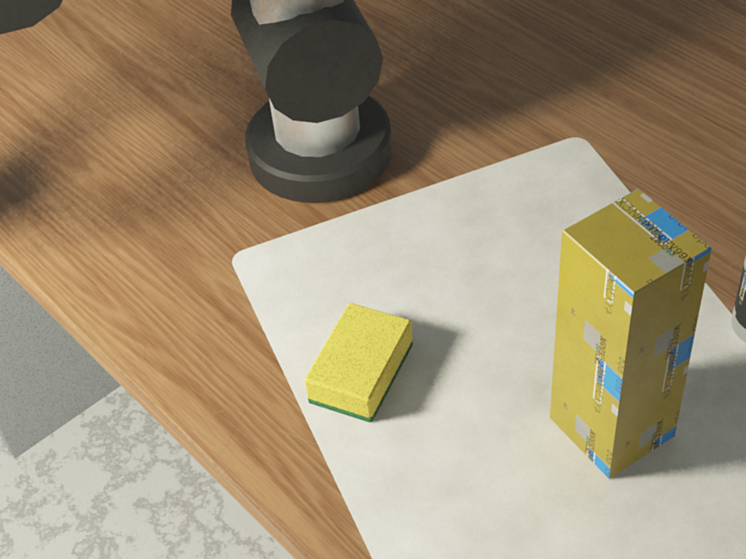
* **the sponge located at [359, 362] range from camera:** 978 millimeters
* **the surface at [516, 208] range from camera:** 1126 millimeters
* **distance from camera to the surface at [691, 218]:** 1103 millimeters
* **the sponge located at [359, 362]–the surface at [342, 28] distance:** 278 millimeters
